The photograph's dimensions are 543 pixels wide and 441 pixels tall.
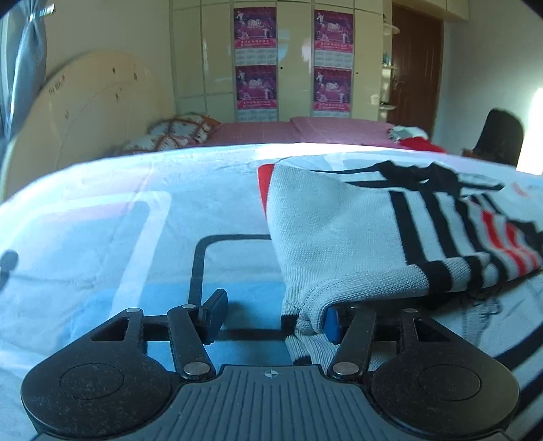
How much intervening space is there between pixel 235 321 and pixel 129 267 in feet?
0.301

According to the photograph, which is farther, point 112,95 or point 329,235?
point 112,95

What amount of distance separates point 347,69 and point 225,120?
4.393ft

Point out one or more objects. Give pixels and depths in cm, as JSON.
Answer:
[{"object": "cream rounded headboard", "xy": [85, 102], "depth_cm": 78.0}]

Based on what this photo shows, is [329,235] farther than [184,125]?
No

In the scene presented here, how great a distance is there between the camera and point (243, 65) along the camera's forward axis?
1992mm

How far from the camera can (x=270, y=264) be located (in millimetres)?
174

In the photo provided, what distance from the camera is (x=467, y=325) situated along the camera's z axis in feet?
0.401

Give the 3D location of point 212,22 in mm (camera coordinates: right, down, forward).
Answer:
(-541, -1976, 1683)

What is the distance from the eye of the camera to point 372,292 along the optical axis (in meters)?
0.114

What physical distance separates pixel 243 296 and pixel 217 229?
7.2 centimetres

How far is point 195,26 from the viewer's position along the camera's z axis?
5.516ft

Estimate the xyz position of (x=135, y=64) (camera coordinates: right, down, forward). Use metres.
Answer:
(-0.853, -1.075, 1.151)

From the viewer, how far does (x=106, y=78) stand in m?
0.891

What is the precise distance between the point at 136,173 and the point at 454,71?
152.97 inches

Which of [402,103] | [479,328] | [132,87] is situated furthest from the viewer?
[402,103]

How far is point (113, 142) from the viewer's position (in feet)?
3.517

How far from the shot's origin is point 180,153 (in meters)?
0.378
